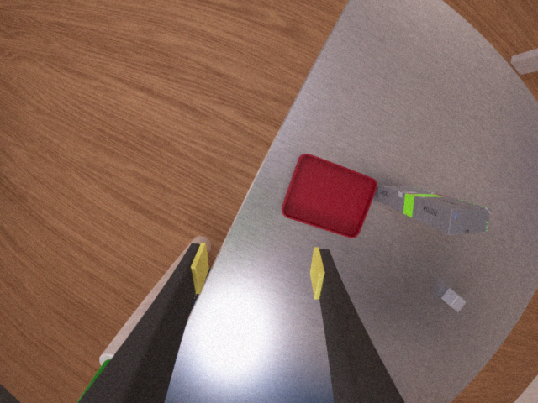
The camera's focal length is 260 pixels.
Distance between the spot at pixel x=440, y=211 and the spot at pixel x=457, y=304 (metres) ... 0.279
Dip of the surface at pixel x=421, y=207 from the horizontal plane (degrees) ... 90
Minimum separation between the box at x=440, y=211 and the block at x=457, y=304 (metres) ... 0.192
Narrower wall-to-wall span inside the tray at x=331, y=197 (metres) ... 0.079
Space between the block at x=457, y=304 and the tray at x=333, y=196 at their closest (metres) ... 0.226
